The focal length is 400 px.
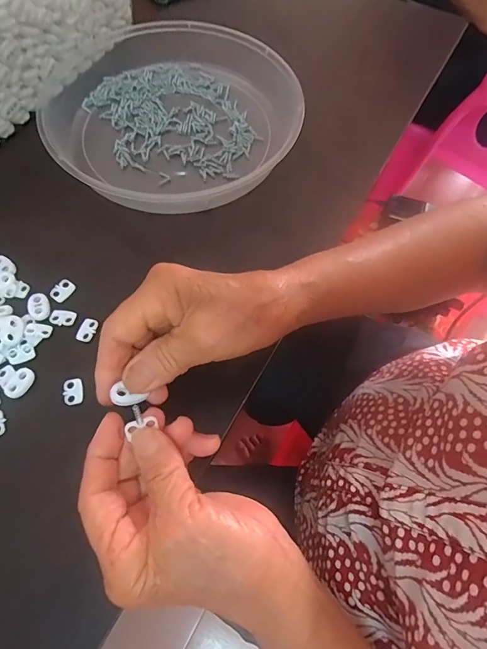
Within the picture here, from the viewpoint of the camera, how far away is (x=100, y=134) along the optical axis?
0.394m

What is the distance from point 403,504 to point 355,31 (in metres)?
0.561

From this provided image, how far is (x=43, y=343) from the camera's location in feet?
0.997

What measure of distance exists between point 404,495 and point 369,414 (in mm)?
94

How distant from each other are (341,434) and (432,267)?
16.4 cm

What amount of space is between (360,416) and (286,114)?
0.288m

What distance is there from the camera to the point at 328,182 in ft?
1.226

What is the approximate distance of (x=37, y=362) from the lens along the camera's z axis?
0.298m

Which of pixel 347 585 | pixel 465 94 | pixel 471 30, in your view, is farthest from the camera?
pixel 465 94

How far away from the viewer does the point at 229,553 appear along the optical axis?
0.187 m

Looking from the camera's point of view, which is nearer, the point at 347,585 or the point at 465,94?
the point at 347,585

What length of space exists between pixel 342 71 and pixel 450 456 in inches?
19.75

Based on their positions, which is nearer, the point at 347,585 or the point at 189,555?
the point at 189,555

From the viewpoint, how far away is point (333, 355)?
475mm

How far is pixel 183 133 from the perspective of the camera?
39.8 cm

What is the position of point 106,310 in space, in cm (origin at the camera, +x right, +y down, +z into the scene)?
(-10.8, -1.1, 31.6)

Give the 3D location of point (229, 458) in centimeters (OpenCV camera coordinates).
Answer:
(-2.9, 29.1, 87.2)

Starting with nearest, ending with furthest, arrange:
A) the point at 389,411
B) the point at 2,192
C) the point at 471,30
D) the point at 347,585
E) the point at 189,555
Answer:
the point at 189,555 < the point at 347,585 < the point at 389,411 < the point at 2,192 < the point at 471,30

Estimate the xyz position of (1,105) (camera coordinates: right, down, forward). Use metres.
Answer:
(-0.220, -0.199, 0.365)

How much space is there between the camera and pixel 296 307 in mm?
233

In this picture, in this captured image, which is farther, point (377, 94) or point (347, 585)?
point (377, 94)

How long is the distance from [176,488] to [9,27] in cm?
38.8

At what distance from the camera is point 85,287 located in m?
0.326
